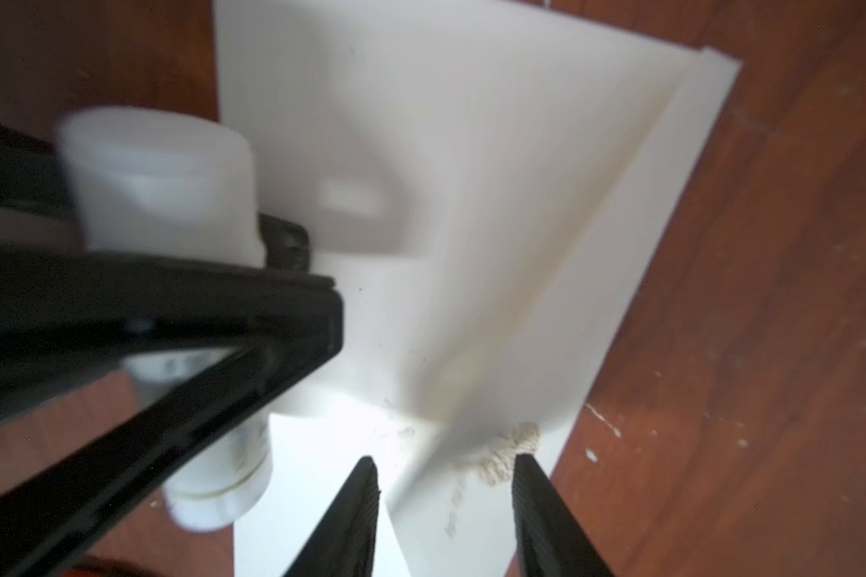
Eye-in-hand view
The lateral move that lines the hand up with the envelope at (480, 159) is one centimetre right.
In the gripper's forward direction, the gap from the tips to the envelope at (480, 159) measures two centimetres.
